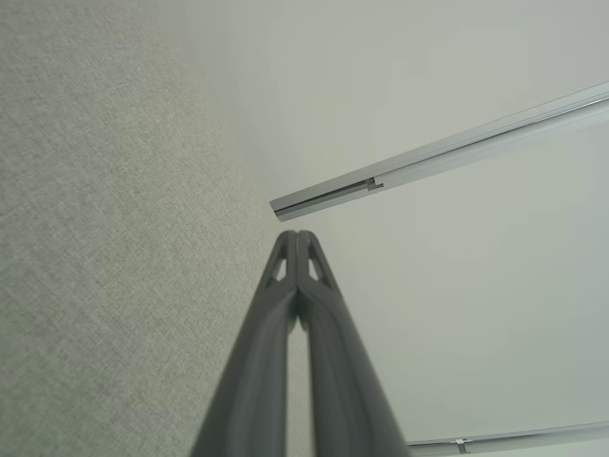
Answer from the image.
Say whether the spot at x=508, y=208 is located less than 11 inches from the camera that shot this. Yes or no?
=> No.
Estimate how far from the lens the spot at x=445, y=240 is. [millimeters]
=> 728 millimeters.
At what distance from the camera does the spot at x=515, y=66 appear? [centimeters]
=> 53.7 centimeters.
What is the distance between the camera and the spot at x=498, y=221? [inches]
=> 26.9 inches.
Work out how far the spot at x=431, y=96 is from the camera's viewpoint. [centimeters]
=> 58.4 centimeters.
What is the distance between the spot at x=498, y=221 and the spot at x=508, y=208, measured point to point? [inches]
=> 1.4 inches.
